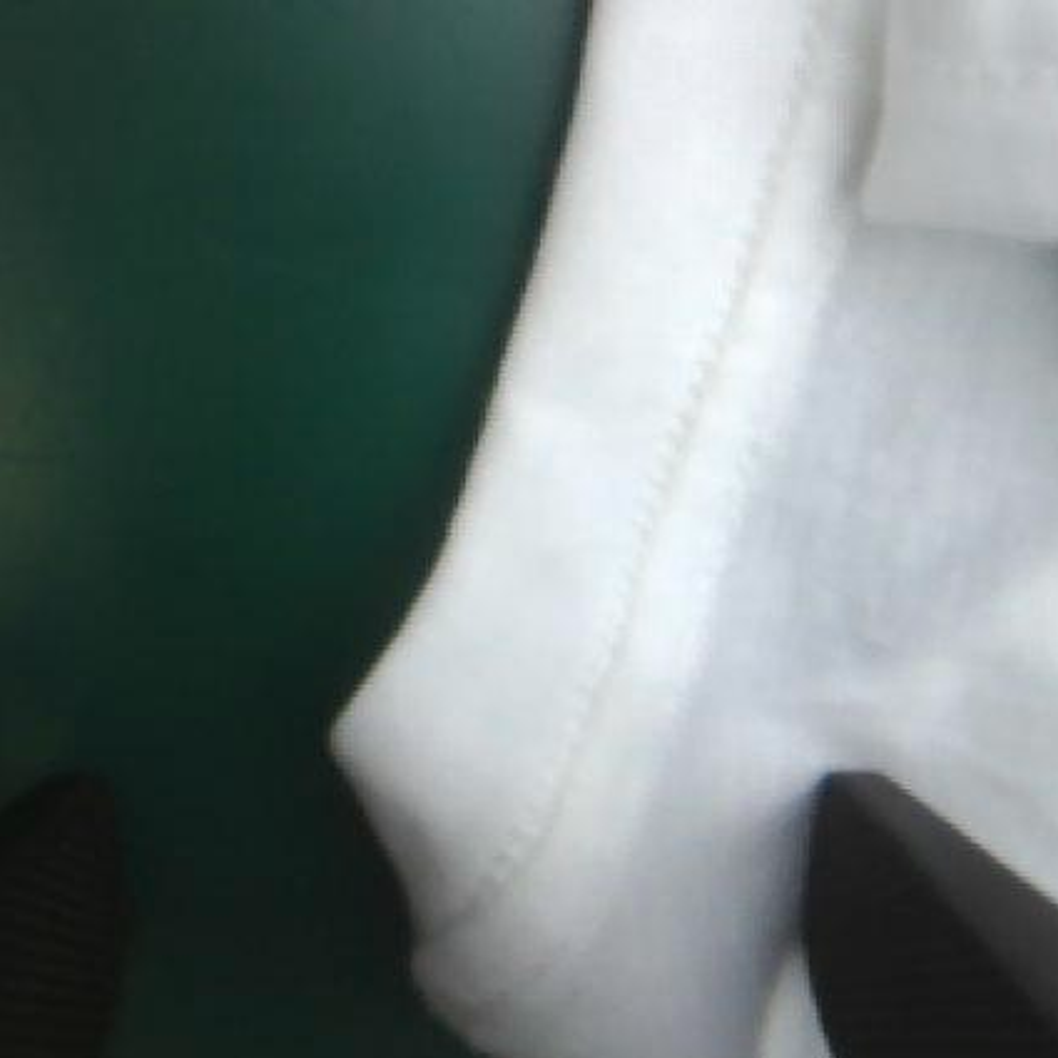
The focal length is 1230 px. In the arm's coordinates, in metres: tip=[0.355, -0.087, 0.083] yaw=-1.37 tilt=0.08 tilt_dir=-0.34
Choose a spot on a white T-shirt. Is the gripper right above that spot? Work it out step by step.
White T-shirt: pixel (875, 466)
Going straight down, the gripper lands at: (481, 858)
Gap right in the image: about 0.037 m
Gap up in the image: about 0.037 m
Image right, in the arm's axes = (cos(yaw), sin(yaw)) = (cos(-1.37), sin(-1.37)) = (0.199, -0.980)
Image up, in the arm's axes = (-sin(yaw), cos(yaw)) = (0.980, 0.199)
Move = gap right * image right + gap up * image up = 0.037 * (0.199, -0.980) + 0.037 * (0.980, 0.199) = (0.044, -0.029) m
Target = tip + move = (0.355, -0.087) + (0.044, -0.029) = (0.399, -0.116) m
Distance to move = sqrt(0.044^2 + (-0.029)^2) = 0.053 m
Lined up (within 0.02 m)? 0.053 >= 0.02, so no
